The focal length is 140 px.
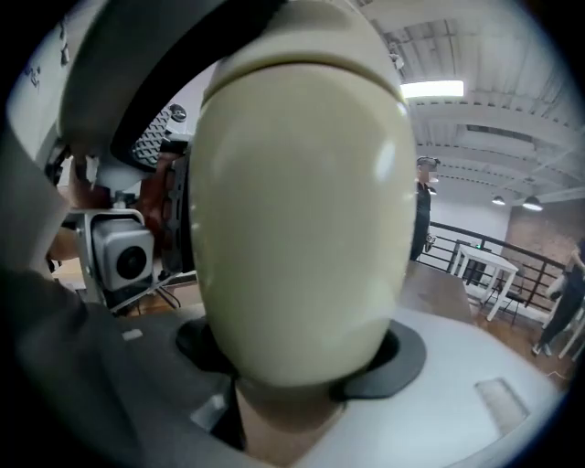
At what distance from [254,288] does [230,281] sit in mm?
12

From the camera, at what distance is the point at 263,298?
5.4cm

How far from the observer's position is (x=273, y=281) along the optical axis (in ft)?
0.17

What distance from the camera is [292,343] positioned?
56 millimetres

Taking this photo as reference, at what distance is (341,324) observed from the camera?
5.6 centimetres

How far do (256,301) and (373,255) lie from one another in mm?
54

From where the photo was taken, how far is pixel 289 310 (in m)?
0.05

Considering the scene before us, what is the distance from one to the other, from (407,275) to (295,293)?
84.3cm

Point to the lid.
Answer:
(302, 193)

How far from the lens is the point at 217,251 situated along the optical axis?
5.7cm

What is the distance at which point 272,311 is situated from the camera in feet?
0.18

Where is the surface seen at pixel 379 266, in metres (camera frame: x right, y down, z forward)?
(0.037, 0.015, 0.056)

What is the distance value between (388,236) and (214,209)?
0.08 m

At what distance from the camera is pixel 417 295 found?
44.8 centimetres

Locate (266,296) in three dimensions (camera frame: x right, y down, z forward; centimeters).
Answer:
(-1.3, 2.6, 5.4)
